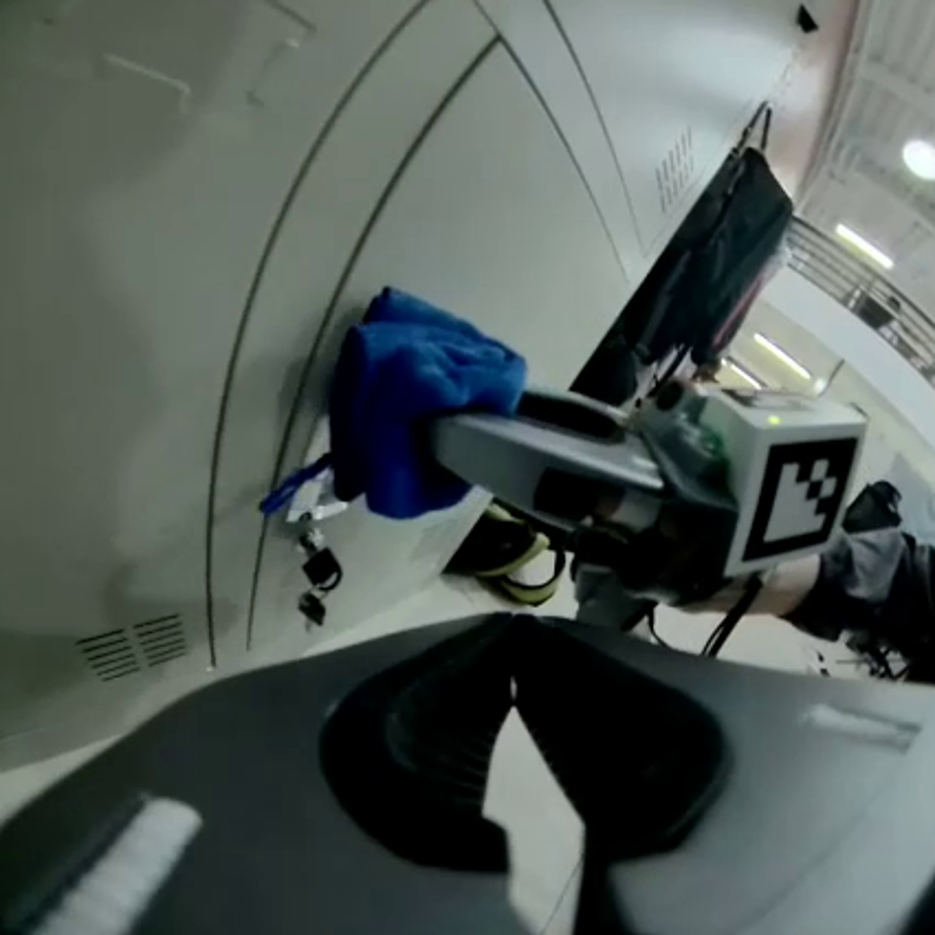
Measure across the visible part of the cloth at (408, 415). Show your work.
Physical size ≈ 8.4 cm
Endpoints: (368, 497), (456, 320)
Size in the image = sqrt((456 - 368)^2 + (497 - 320)^2) = 198 px
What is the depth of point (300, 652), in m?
0.295
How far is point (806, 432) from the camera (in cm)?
9.8
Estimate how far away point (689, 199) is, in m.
0.269
